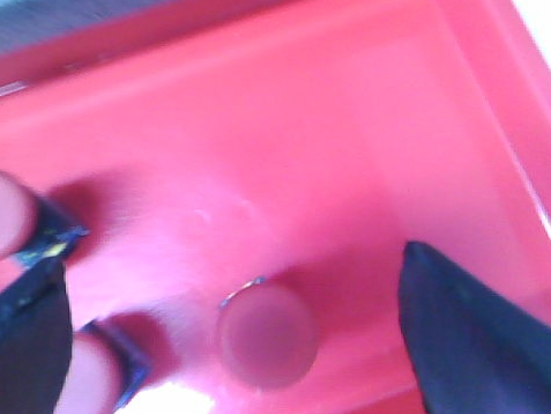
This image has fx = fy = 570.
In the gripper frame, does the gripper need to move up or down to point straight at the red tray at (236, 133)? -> It's down in the gripper's frame.
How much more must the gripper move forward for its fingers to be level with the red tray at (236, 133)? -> Around 198 mm to go.
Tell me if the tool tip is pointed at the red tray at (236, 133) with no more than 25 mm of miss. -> nope
